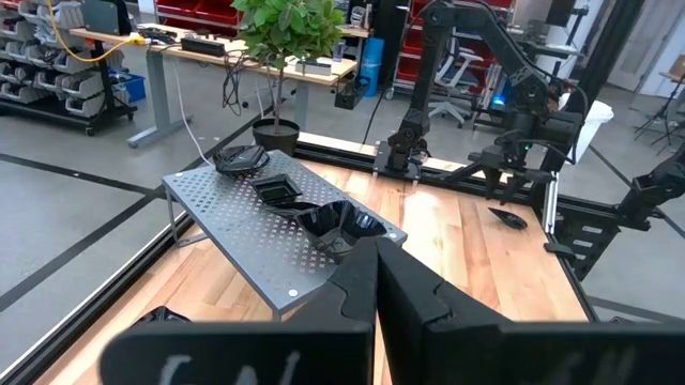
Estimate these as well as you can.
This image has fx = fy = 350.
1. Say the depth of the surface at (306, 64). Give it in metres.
2.16 metres.
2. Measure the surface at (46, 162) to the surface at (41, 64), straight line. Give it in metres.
0.71 metres.
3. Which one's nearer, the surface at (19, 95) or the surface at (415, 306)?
The surface at (415, 306).
